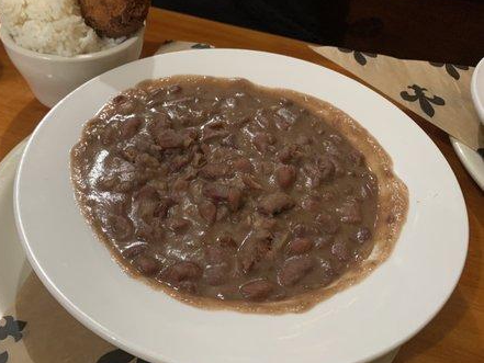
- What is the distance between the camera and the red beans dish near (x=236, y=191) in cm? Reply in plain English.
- I'd say 49.2 cm.
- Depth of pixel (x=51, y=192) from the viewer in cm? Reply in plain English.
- That's 47.7 cm.
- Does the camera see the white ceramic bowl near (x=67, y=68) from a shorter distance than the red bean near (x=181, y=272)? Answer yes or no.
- No
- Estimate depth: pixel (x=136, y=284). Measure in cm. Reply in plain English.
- I'd estimate 44.8 cm.
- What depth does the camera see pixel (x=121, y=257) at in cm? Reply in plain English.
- Looks like 46.2 cm.
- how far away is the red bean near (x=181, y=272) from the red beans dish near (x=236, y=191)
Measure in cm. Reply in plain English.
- Estimated: 6.4 cm.
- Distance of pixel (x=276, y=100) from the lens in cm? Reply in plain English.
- The camera is 57.2 cm from pixel (x=276, y=100).
